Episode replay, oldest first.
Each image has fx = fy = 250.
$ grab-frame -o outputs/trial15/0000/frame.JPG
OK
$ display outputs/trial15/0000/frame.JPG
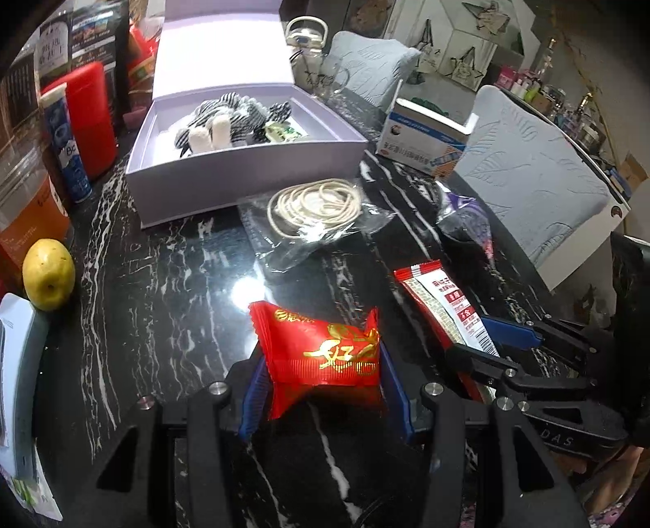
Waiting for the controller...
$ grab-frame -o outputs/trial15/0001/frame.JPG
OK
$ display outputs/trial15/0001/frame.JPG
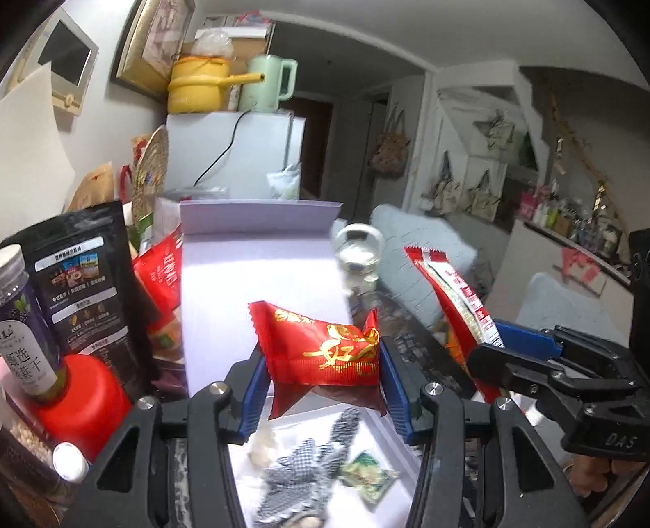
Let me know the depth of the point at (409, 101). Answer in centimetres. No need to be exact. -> around 175 cm
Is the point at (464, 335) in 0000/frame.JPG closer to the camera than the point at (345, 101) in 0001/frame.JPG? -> yes
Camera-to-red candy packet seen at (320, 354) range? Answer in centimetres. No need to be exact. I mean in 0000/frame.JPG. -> around 9 cm
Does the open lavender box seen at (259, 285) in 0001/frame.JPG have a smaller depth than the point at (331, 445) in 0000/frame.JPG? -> no
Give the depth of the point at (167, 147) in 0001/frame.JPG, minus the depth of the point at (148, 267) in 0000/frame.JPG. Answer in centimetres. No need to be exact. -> 33 cm
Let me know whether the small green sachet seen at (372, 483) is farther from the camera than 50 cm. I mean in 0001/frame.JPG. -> no
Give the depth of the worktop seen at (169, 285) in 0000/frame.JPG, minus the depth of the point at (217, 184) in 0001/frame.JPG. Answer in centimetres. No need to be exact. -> -65 cm
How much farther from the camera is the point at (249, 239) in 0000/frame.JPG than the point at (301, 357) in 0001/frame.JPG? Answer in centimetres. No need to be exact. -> 10 cm
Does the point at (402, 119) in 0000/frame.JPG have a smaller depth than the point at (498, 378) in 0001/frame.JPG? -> no
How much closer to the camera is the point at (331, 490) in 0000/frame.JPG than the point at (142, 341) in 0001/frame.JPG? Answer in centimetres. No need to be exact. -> 14 cm
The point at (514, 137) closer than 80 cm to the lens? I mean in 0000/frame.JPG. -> yes
